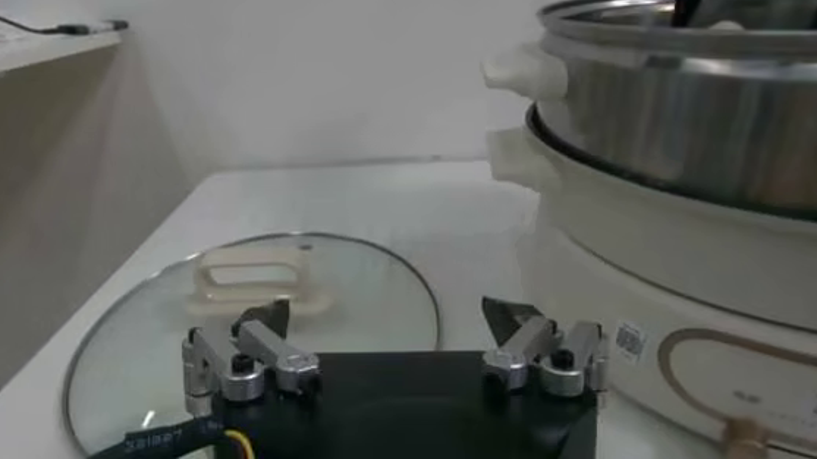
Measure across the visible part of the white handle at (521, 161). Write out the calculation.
Actual size: about 3.3 cm
Endpoints: (492, 167), (544, 157)
Size in pixels = sqrt((544 - 492)^2 + (167 - 157)^2) = 53 px
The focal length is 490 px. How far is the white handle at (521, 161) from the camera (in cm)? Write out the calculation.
Depth = focal length * actual size / size in pixels = 490 * 3.3 / 53 = 30.5 cm
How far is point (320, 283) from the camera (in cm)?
43.7
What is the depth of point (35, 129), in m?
0.723
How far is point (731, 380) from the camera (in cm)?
23.6
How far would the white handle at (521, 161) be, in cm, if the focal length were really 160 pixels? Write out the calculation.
Depth = focal length * actual size / size in pixels = 160 * 3.3 / 53 = 10.0 cm
